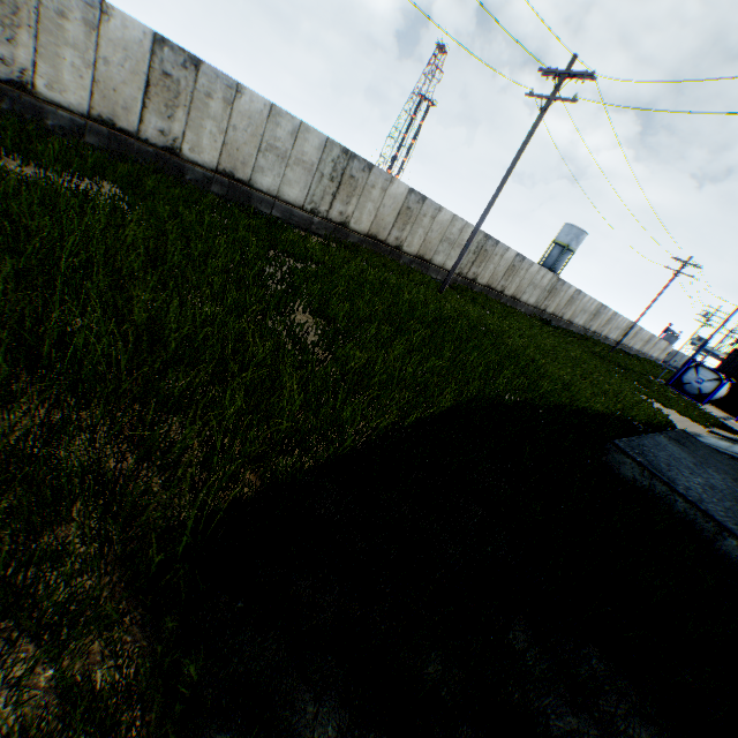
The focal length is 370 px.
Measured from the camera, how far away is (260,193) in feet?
47.8

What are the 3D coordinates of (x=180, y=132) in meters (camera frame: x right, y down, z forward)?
(-6.25, -7.85, 12.23)

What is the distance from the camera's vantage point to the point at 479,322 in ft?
52.3

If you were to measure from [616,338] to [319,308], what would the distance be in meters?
49.0

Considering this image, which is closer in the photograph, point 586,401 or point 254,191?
point 586,401

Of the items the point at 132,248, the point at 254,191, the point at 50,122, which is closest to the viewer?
the point at 132,248

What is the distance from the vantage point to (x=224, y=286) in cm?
646

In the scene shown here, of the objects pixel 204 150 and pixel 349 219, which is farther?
pixel 349 219

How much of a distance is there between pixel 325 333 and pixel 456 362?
3.67 meters

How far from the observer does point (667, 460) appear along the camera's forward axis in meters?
8.49

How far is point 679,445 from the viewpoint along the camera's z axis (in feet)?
34.7

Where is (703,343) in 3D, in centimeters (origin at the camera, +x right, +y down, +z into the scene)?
(2721, -211, 2997)

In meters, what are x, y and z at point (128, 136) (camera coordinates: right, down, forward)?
(-7.58, -7.33, 11.63)

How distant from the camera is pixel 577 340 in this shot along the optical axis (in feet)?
97.7

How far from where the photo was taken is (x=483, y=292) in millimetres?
25391

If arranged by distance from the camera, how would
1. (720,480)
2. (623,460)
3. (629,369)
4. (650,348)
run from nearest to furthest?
(623,460) → (720,480) → (629,369) → (650,348)

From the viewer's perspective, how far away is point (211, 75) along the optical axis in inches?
465

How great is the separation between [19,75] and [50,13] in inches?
69.7

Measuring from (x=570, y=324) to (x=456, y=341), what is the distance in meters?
30.9

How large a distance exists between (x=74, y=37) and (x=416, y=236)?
48.0ft

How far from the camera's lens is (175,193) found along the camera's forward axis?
10.1m

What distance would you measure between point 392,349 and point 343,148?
1187cm

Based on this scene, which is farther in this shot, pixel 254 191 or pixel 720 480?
pixel 254 191
